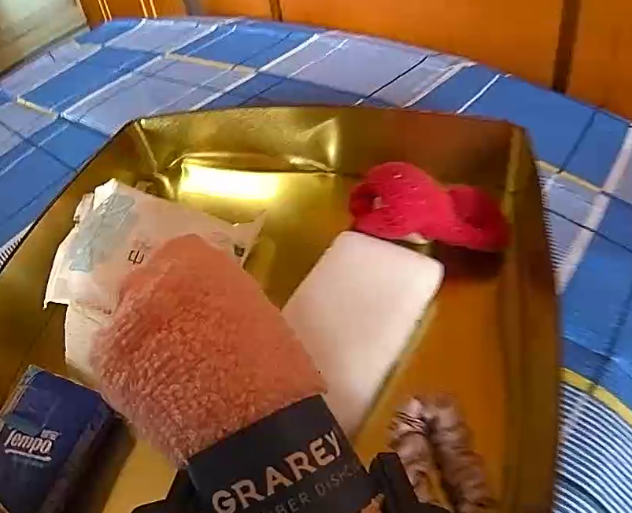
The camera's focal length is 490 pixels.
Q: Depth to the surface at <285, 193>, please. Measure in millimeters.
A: 321
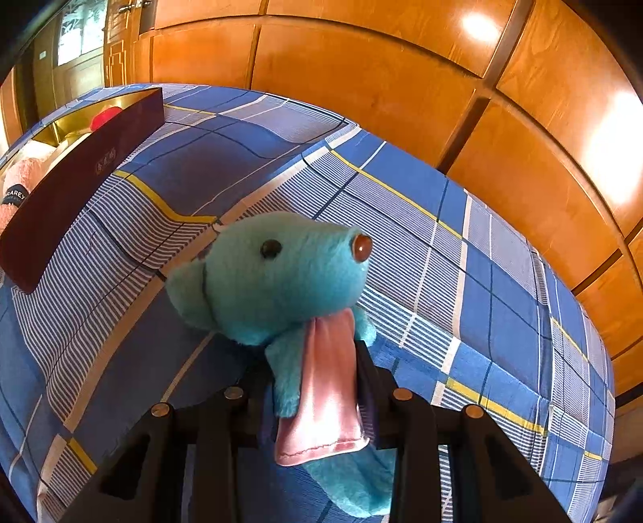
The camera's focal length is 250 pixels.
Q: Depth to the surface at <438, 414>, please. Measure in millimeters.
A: 69
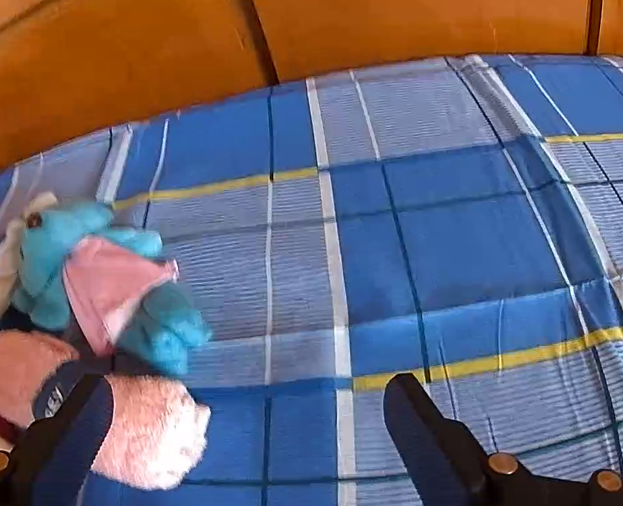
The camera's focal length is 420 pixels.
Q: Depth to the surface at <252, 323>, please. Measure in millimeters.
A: 219
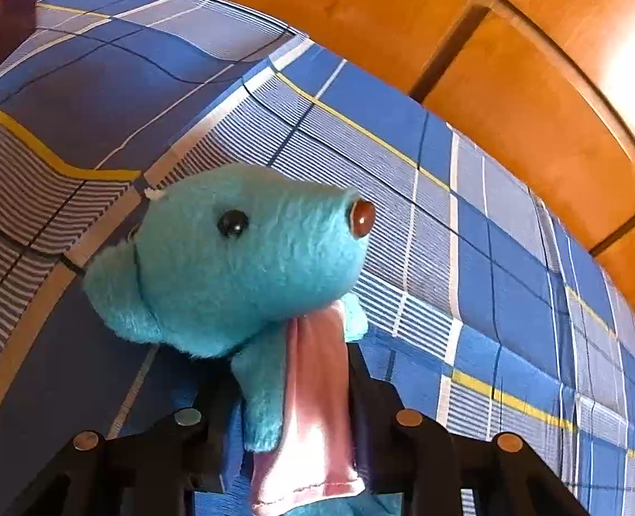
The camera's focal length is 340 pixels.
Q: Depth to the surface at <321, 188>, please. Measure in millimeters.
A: 83
